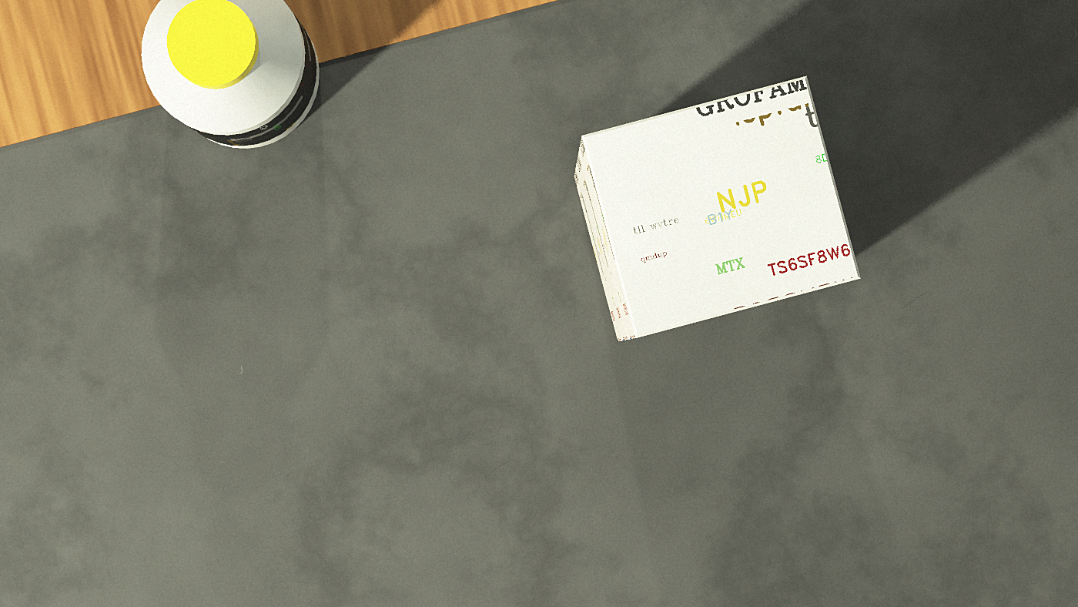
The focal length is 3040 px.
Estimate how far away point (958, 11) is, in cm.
114.6
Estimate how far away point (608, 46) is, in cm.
114.6
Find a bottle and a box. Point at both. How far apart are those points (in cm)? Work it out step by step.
Bottle: pixel (231, 68), depth ~ 102.7 cm
Box: pixel (713, 209), depth ~ 93.1 cm
Offset across the image ~ 16.6 cm
Depth offset = 102.7 - 93.1 = 9.6 cm
Straight-line distance = sqrt(offset across the image**2 + depth offset**2) = sqrt(16.6**2 + 9.6**2) = 19.2 cm
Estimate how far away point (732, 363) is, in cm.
114.4
